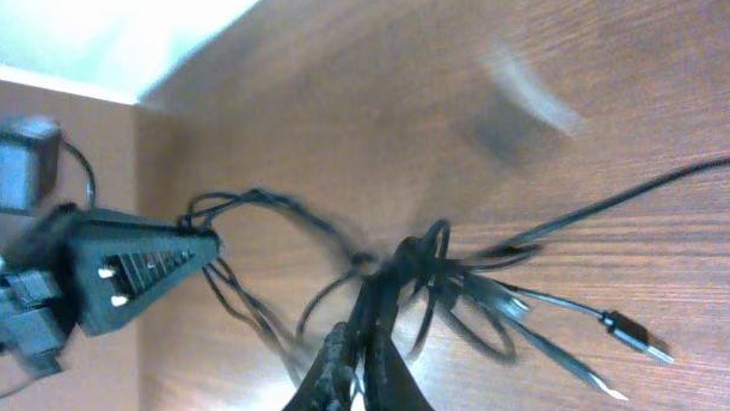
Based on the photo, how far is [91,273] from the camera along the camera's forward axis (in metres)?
0.222

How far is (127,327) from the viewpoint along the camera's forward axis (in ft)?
2.831

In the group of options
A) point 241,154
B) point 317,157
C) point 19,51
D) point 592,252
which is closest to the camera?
point 592,252

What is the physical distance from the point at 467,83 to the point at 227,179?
1.423ft

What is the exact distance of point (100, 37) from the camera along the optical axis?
0.684 m

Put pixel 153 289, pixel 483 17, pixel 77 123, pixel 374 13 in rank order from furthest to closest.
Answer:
pixel 77 123, pixel 374 13, pixel 483 17, pixel 153 289

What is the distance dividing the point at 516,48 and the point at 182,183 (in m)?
0.650

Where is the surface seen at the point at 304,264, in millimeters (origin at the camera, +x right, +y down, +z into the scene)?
(-80, 78, 512)

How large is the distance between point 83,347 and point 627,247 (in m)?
0.969

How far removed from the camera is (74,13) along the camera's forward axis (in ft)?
2.009

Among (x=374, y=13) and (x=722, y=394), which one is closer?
(x=722, y=394)

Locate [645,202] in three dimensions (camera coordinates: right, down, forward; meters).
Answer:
(0.200, -0.002, 0.274)

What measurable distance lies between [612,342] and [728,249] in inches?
3.80

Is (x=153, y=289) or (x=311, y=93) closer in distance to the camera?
(x=153, y=289)

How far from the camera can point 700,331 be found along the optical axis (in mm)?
253

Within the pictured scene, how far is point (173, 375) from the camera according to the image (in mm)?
753

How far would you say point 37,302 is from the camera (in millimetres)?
199

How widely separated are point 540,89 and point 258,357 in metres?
0.508

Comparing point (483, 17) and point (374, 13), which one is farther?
point (374, 13)

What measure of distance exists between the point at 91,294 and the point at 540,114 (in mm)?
347

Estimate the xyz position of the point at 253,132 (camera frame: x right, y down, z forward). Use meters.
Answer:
(-0.172, -0.114, 0.598)

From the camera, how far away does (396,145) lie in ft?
1.376

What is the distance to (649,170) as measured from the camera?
0.273 m
